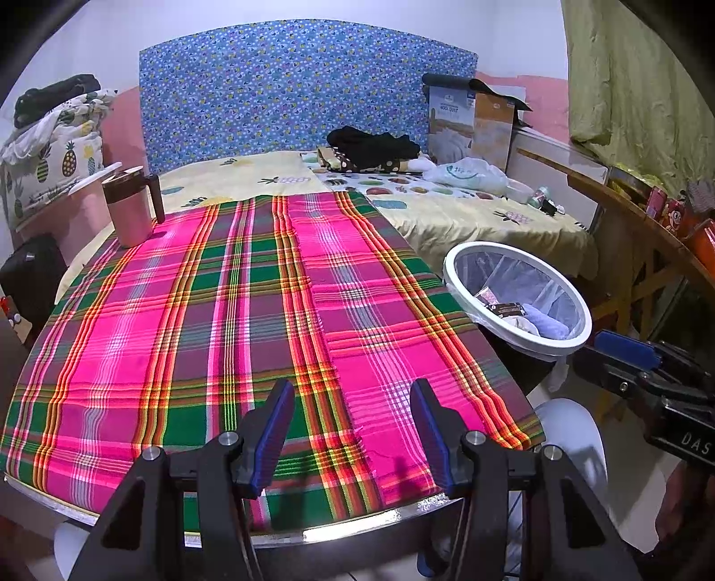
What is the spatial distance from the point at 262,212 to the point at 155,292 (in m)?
0.251

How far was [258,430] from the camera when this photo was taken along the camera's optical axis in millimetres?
80

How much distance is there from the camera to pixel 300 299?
0.933ft

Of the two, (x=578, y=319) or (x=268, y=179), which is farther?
(x=268, y=179)

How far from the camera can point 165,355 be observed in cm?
21.2

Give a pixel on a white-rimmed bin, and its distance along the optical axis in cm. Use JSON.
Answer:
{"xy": [536, 346], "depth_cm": 25.0}

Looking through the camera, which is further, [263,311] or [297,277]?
[297,277]

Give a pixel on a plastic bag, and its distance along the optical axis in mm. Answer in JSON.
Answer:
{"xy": [469, 174], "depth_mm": 981}

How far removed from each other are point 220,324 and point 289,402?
0.590 ft

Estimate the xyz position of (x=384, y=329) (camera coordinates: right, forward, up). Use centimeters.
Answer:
(2.8, 26.0, -1.5)

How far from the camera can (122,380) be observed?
0.598 ft

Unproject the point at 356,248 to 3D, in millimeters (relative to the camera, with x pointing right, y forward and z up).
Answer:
(2, 376, 91)

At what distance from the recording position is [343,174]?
1.029 m

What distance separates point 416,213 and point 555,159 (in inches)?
37.22

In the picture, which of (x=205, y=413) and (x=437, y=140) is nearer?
(x=205, y=413)

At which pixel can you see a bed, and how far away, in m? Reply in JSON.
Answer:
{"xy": [469, 219], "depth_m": 0.738}

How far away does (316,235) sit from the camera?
39.7 centimetres

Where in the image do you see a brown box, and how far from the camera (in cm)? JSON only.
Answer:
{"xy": [505, 308], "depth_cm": 35.3}

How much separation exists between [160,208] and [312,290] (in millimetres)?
335

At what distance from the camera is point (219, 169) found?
3.429ft

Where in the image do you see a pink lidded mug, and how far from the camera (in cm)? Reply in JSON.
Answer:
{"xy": [129, 210], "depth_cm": 32.7}

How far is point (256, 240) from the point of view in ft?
1.258
